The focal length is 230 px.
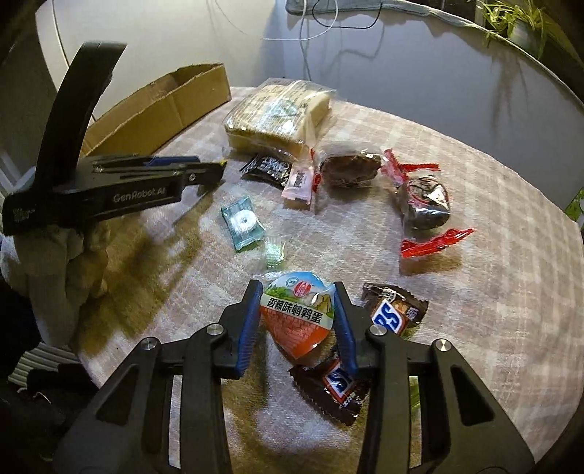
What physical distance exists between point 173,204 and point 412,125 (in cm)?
28.4

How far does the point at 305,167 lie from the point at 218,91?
0.212 meters

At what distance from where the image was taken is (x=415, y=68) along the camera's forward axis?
0.425 m

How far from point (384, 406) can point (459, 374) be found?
0.032 meters

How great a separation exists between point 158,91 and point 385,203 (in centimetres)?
44.2

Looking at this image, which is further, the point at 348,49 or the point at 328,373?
the point at 348,49

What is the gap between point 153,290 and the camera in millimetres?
138

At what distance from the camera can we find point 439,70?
0.387m

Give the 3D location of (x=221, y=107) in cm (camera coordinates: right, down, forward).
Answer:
(-10.9, -18.5, 29.0)

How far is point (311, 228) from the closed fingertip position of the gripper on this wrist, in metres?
0.051

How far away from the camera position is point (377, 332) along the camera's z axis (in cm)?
7.4

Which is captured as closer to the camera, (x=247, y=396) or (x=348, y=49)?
(x=247, y=396)

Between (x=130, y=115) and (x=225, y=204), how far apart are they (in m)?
0.328

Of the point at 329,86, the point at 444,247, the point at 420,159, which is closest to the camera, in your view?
the point at 444,247

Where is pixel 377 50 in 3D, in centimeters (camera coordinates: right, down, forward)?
(23.6, -50.8, 44.7)

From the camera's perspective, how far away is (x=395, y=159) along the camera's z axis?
0.154m

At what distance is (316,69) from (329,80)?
6.2 cm

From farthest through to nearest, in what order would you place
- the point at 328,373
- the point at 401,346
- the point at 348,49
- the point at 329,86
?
the point at 329,86 → the point at 348,49 → the point at 328,373 → the point at 401,346

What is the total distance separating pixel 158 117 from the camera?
0.218 meters

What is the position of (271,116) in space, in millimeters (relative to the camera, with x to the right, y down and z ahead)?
(-20, -104, 188)

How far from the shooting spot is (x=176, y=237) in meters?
0.164

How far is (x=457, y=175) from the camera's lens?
179mm

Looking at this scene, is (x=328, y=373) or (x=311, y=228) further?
(x=311, y=228)

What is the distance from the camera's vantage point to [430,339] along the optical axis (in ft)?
0.352

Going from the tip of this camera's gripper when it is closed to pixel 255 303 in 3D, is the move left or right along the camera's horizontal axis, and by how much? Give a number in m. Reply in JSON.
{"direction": "left", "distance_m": 0.019}

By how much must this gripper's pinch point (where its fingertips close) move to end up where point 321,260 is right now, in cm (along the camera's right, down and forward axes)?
(1.7, -1.7, 1.7)

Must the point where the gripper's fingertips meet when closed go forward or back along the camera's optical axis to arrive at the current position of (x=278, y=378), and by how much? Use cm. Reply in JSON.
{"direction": "back", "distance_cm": 2.4}
